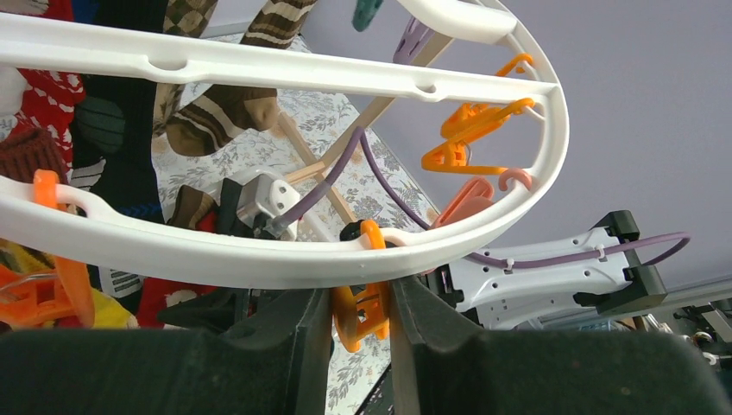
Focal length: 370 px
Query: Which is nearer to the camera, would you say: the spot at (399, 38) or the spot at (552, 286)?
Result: Of the spot at (399, 38) and the spot at (552, 286), nearest the camera position is the spot at (552, 286).
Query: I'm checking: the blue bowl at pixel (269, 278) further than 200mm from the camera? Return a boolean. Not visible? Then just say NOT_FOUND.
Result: NOT_FOUND
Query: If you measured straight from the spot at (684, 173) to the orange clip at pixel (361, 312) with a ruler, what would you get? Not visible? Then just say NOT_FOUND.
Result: The straight-line distance between the spot at (684, 173) and the orange clip at pixel (361, 312) is 802mm.
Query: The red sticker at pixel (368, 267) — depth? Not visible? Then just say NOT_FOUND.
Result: NOT_FOUND
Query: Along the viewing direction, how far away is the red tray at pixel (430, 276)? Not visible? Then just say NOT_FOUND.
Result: NOT_FOUND
